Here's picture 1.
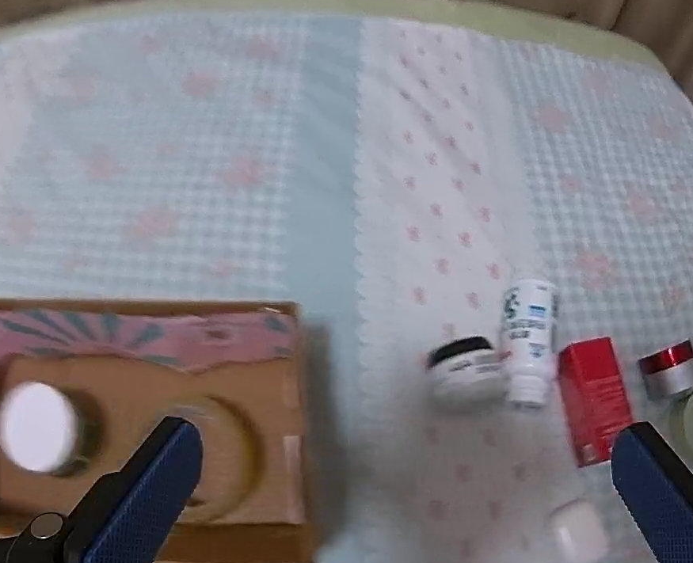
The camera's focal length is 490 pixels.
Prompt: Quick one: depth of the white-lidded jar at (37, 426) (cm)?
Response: 31.5 cm

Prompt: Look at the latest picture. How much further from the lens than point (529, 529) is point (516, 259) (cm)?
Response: 11.7 cm

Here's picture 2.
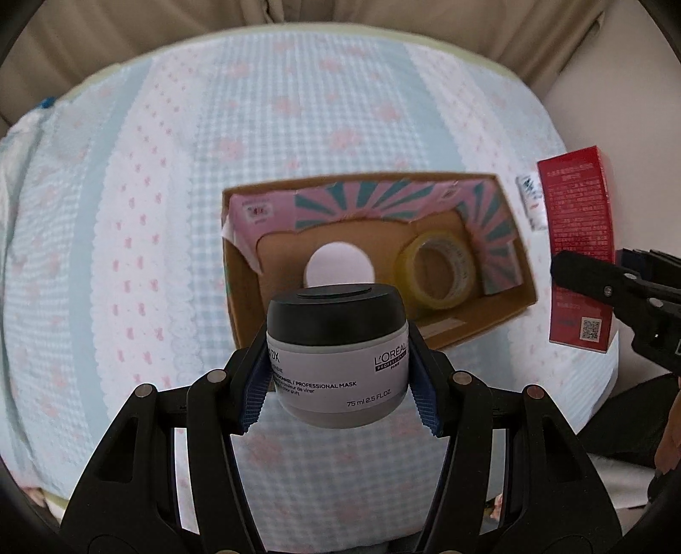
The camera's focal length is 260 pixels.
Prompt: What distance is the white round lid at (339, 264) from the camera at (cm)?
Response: 26.6 cm

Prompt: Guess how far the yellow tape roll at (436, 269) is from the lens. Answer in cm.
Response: 33.6 cm

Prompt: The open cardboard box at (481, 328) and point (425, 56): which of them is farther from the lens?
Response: point (425, 56)

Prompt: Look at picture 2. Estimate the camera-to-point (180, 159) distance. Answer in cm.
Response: 31.8 cm

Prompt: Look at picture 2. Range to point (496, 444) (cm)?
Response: 28.4 cm

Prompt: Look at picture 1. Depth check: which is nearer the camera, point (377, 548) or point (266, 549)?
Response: point (266, 549)

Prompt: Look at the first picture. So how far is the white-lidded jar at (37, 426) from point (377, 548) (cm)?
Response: 28.0 cm

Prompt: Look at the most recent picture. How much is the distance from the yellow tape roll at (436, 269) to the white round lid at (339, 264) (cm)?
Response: 14.8 cm

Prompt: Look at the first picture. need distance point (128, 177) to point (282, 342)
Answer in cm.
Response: 27.4 cm

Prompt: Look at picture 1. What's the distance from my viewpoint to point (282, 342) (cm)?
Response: 36.2 cm

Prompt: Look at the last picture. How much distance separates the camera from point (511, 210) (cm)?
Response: 27.1 cm

